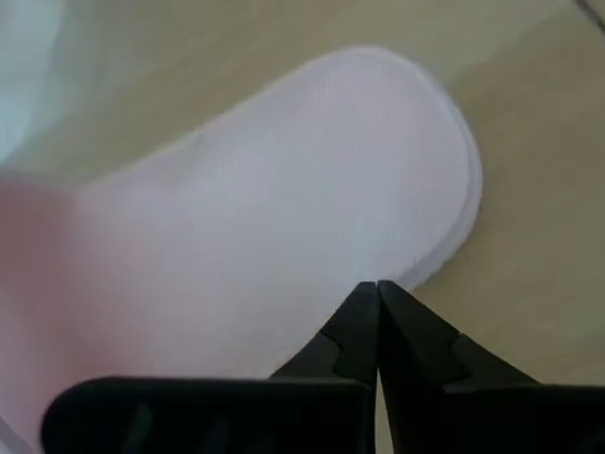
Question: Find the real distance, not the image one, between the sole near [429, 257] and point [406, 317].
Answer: Around 7.4 cm.

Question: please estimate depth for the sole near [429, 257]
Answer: Around 14.9 cm.

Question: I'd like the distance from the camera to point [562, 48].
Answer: Around 14.4 cm.

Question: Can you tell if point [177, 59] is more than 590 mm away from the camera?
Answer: No.

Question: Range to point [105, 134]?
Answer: Around 25.2 cm.

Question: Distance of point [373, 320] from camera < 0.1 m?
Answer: Yes.

